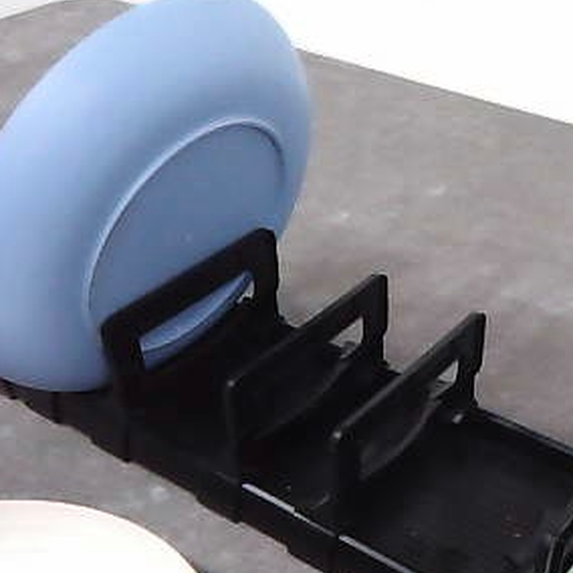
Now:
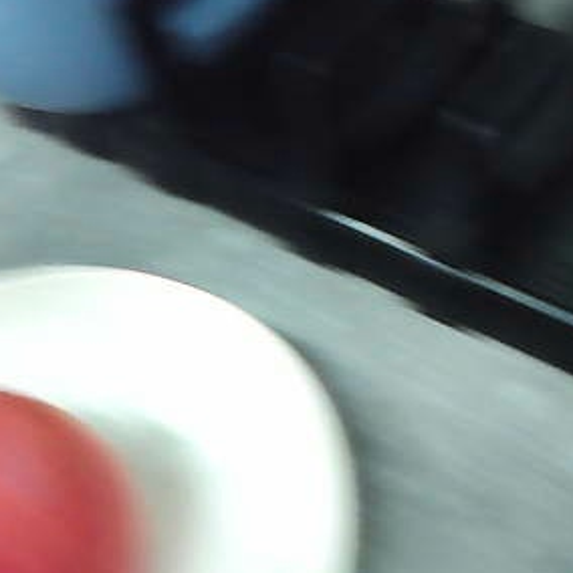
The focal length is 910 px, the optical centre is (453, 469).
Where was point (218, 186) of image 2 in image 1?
[157, 455]
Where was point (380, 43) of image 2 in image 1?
[289, 371]
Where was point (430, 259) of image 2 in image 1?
[309, 520]
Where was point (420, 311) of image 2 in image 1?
[300, 558]
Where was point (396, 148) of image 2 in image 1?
[293, 442]
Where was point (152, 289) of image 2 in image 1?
[99, 524]
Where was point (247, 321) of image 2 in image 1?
[170, 553]
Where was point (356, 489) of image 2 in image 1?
out of view
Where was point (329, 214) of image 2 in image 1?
[240, 484]
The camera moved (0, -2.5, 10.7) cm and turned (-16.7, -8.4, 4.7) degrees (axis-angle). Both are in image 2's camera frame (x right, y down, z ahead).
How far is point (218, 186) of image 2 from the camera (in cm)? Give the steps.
Same point in image 1: (157, 455)
Lens distortion: small
Without the rotation = (157, 455) rotated by (16.7, 8.4, -4.7) degrees = (279, 206)
Disparity in x = 279 − 218 = 61 px
Pixels from centre = 279 − 453 = -174 px
Depth = (focal length × move right − pixels from centre × move ahead) / disparity = (910 × 0 − (-174) × 10.7) / 61 = (0 − (-1861.8)) / 61 = 1861.8 / 61 = 30.5 cm
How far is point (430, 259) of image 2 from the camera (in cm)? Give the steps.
Same point in image 1: (309, 520)
Lens distortion: small
Without the rotation = (309, 520) rotated by (16.7, 8.4, -4.7) degrees = (436, 258)
Disparity in x = 436 − 430 = 6 px, too small to triangulate
Depth ≈ 27.1 cm
